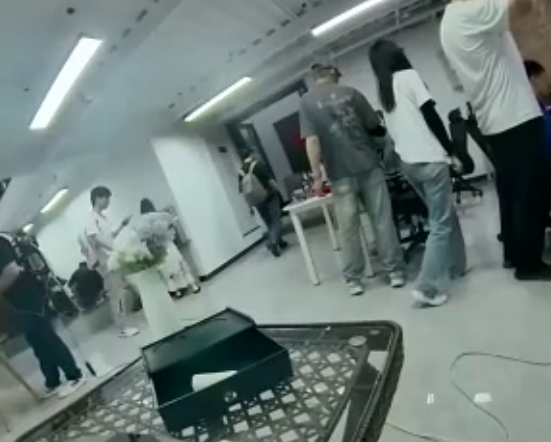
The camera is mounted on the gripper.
What's the distance to the point at (79, 80) from the camera position? Measure in feet.
8.8 feet
Which is further into the scene, the point at (54, 386) or the point at (182, 45)?
the point at (182, 45)
How much distance separates the camera from the point at (336, 271)? Measure in feet.
10.0 feet
What distance separates the point at (158, 62) from the camera? Measure in feet.
10.9 feet
I'm wondering how far the point at (336, 271) is from the point at (158, 62). Measure in feet.
10.1 feet
How far is the point at (330, 151) from where the picture was taken? Measure in feet.
7.3 feet
